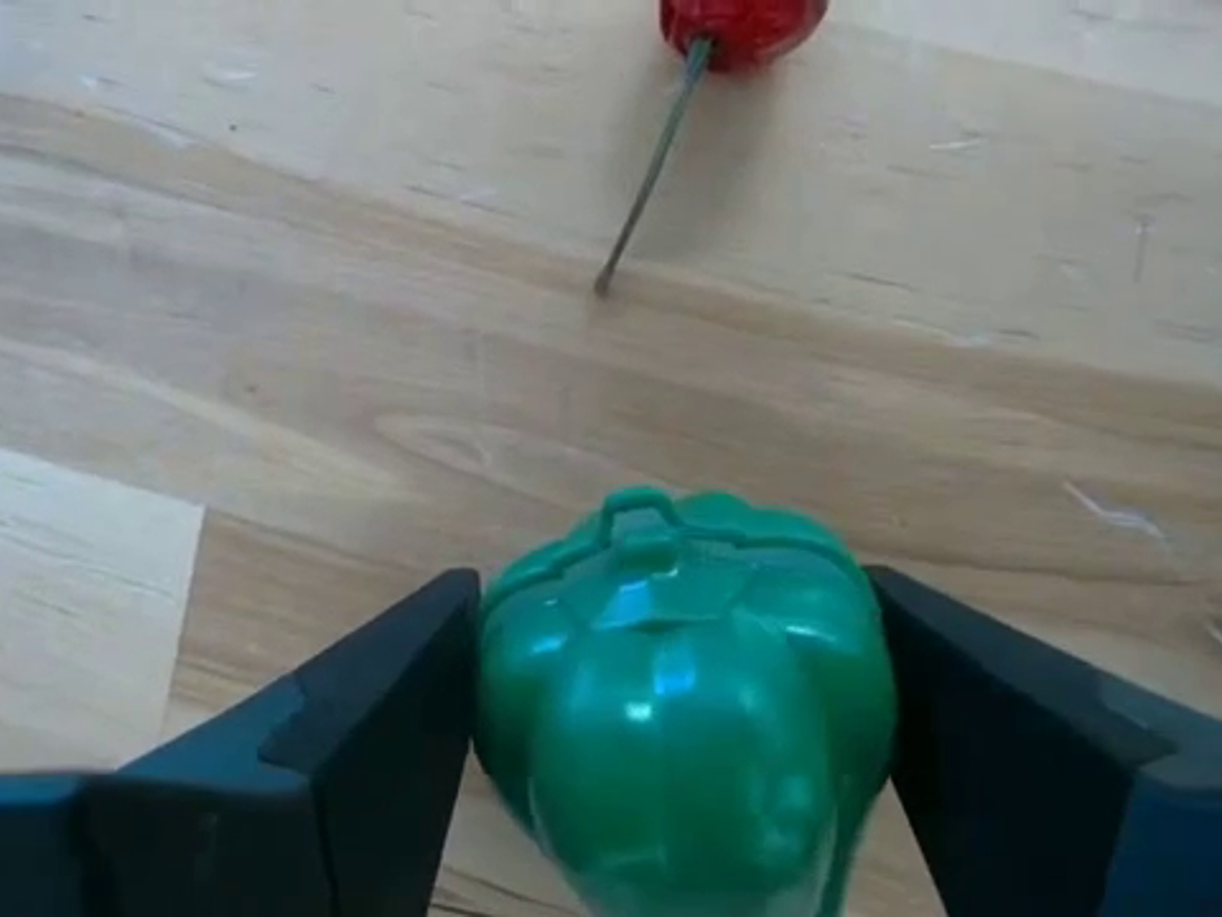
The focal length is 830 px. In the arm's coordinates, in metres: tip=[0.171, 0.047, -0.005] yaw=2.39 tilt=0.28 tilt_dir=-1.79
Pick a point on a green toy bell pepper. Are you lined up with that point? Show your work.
Green toy bell pepper: at (678, 689)
Where the gripper would land: (674, 605)
Offset right in the image ≈ 0.002 m
Offset up in the image ≈ 0.002 m
Image right, in the arm's axes = (cos(yaw), sin(yaw)) = (cos(2.39), sin(2.39)) = (-0.731, 0.683)
Image up, in the arm's axes = (-sin(yaw), cos(yaw)) = (-0.683, -0.731)
Move = offset right × image right + offset up × image up = 0.002 × (-0.731, 0.683) + 0.002 × (-0.683, -0.731) = (-0.003, 0.000) m
Goal = tip + move = (0.171, 0.047) + (-0.003, 0.000) = (0.168, 0.047) m
Distance to move = √((-0.003)² + 0.000²) = 0.003 m
Lined up (within 0.02 m)? 0.003 < 0.02, so yes
